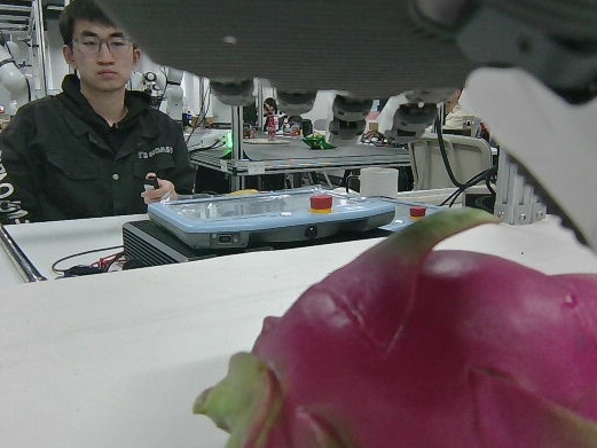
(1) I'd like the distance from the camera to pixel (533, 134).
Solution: approx. 83 millimeters
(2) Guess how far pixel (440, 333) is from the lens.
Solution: approx. 138 millimeters
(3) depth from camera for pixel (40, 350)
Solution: approx. 331 millimeters
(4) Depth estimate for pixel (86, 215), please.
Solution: approx. 1305 millimeters
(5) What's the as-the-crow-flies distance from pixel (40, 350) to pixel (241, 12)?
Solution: approx. 312 millimeters
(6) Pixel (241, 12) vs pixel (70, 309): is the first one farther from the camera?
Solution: no
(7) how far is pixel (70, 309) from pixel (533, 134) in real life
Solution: approx. 383 millimeters
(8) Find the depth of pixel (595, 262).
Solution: approx. 520 millimeters
